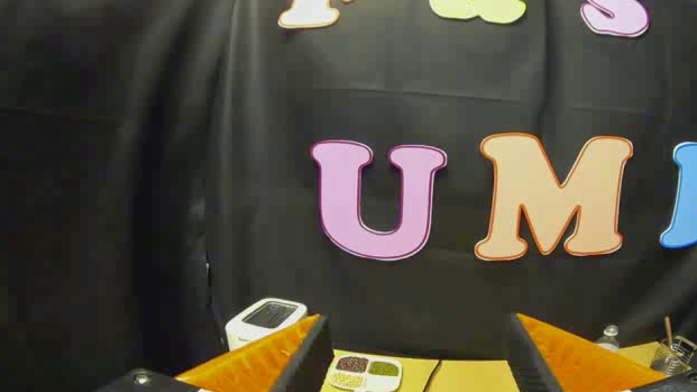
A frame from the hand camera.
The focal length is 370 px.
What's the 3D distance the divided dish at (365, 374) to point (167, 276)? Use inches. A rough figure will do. 22 in.
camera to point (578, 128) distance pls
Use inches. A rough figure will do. 27 in.
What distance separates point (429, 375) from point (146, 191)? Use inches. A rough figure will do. 32 in.
